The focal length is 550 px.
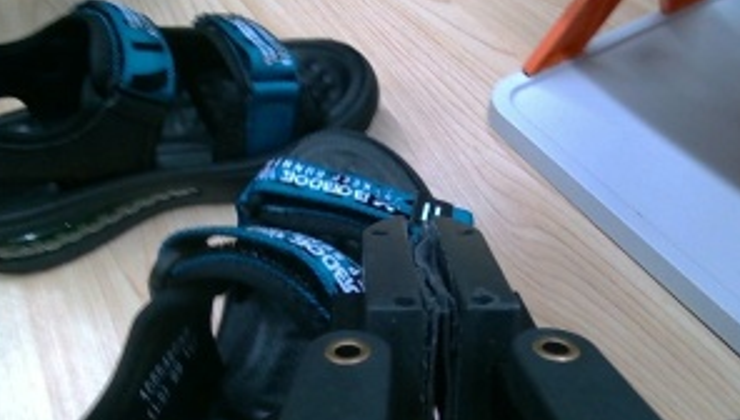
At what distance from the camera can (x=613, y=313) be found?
0.697ft

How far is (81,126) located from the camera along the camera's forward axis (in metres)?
0.19

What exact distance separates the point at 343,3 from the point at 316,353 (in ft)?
1.04

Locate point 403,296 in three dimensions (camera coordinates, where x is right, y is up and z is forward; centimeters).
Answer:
(0.5, -1.3, 8.1)

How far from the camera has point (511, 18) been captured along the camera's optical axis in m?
0.34

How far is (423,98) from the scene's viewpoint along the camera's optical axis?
11.43 inches

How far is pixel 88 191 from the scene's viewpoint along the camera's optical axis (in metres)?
0.21

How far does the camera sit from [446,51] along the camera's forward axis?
316 millimetres

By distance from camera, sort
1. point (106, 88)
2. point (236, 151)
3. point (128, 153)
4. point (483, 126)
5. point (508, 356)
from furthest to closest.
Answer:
point (483, 126) > point (236, 151) > point (128, 153) > point (106, 88) > point (508, 356)

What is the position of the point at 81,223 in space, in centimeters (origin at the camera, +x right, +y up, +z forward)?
(-11.5, -0.6, 21.7)

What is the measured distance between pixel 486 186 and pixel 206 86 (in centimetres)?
13.3

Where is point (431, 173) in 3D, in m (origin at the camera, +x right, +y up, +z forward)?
(0.029, 0.017, 0.258)

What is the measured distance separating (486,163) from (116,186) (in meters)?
0.16

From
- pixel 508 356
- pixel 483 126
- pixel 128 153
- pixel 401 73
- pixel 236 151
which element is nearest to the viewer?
pixel 508 356

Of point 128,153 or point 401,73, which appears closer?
point 128,153

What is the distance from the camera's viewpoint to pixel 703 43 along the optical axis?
0.31m

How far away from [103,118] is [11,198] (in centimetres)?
5.4

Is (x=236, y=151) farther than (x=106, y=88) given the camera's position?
Yes

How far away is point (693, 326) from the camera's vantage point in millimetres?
209

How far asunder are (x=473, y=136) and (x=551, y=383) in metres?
0.22

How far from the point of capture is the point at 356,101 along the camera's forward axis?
0.791ft

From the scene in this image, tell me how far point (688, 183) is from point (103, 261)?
0.842 ft

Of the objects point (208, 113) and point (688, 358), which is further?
point (208, 113)
